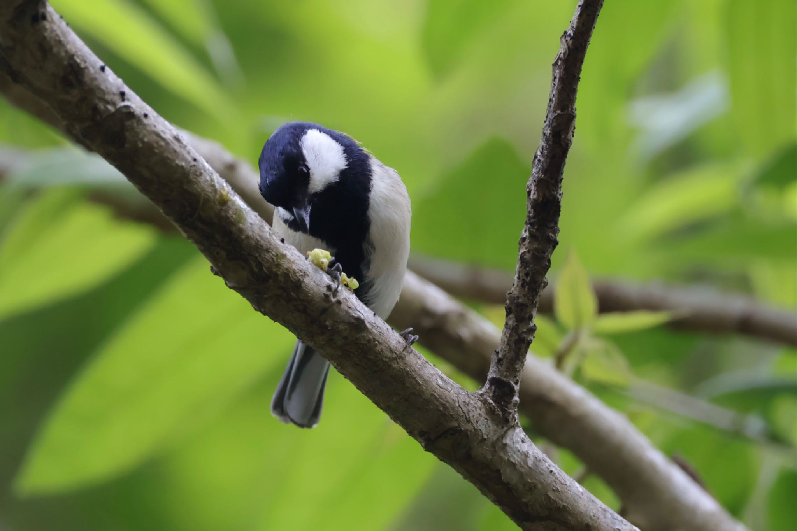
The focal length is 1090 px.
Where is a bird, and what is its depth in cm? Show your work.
Position in the image: (339, 227)
Endpoints: (313, 425), (337, 131)
Size in pixels = sqrt((337 - 313)^2 + (425 - 131)^2) = 295 px
True size ≈ 11.2 cm
Depth = focal length * true size / size in pixels = 1090 * 11.2 / 295 = 41.4 cm
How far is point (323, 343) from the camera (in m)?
0.313
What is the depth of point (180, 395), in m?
0.456
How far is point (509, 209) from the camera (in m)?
0.454
